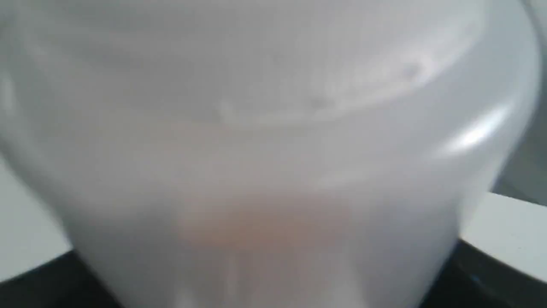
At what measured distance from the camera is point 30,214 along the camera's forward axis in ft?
1.765

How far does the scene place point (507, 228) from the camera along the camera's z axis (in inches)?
17.44

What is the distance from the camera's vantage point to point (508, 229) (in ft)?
1.450
